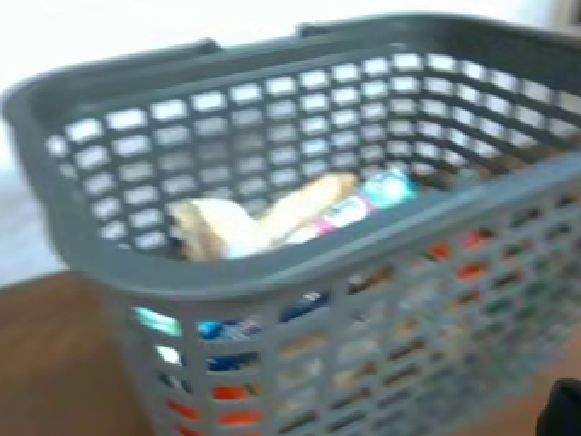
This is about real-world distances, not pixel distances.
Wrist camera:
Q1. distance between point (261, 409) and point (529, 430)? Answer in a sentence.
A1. They're about 0.302 metres apart.

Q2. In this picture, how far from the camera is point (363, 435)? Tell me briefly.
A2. Approximately 0.349 metres.

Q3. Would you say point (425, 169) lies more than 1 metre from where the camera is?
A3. Nope

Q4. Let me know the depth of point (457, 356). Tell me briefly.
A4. 0.368 metres.

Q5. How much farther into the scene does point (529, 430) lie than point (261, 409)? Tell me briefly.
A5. About 0.197 metres further away.

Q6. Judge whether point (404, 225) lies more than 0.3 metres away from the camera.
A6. Nope

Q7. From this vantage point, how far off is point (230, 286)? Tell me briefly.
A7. Maybe 0.194 metres.

